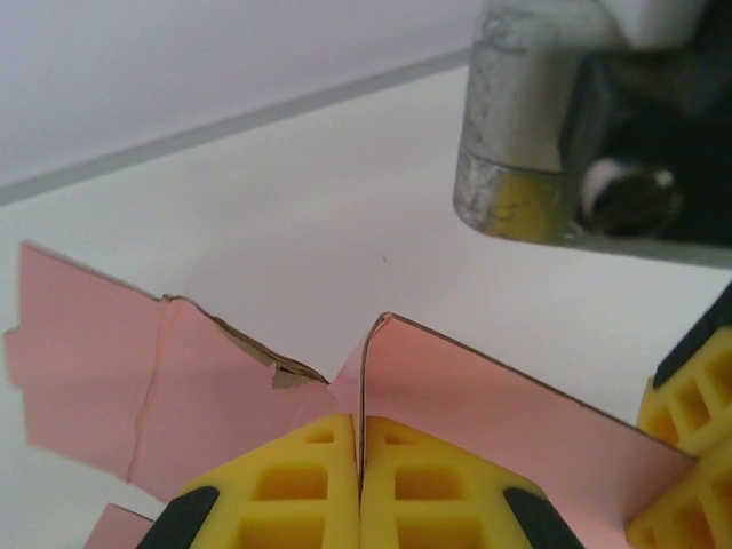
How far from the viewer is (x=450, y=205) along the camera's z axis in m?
0.35

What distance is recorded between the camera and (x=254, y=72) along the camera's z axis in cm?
40.8

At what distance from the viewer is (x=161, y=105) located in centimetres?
39.6

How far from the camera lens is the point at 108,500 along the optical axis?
239 mm

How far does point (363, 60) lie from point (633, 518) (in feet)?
1.41

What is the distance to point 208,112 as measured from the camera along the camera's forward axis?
408 millimetres

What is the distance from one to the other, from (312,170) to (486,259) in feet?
0.51

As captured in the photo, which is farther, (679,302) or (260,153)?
(260,153)

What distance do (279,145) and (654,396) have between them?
334 millimetres

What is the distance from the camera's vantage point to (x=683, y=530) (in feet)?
0.32

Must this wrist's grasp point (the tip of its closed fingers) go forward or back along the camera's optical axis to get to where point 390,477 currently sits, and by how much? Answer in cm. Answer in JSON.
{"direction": "back", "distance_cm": 2.6}

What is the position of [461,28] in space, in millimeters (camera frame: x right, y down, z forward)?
(102, -252, 456)

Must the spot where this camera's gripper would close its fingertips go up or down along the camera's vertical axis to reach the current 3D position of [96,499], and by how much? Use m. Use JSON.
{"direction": "down", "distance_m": 0.087}

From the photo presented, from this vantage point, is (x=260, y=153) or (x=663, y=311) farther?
(x=260, y=153)

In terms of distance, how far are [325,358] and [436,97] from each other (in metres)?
0.27

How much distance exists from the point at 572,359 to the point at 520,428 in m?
0.21

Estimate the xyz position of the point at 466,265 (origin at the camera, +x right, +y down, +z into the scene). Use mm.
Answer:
(74, -6, 318)

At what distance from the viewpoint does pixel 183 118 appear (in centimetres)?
40.3

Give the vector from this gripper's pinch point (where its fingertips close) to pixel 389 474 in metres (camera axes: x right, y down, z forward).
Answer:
(0.002, -0.004, -0.025)

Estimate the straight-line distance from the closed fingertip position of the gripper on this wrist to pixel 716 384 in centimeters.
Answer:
7.9

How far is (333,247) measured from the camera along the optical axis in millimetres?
327

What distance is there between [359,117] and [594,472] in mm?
355

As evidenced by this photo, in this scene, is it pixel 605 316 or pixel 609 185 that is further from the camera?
pixel 605 316

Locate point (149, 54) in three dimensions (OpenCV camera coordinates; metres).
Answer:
(-0.173, -0.178, 0.360)

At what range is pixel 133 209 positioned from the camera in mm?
345

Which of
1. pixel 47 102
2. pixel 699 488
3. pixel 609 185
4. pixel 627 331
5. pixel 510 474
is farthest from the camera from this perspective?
pixel 47 102

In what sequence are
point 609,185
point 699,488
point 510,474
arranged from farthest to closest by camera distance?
point 699,488, point 510,474, point 609,185
